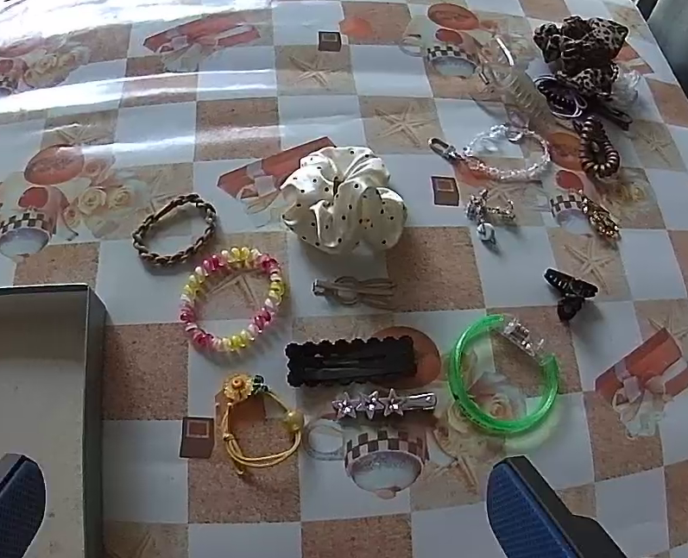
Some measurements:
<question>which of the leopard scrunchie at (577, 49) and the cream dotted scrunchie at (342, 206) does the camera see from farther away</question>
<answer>It would be the leopard scrunchie.</answer>
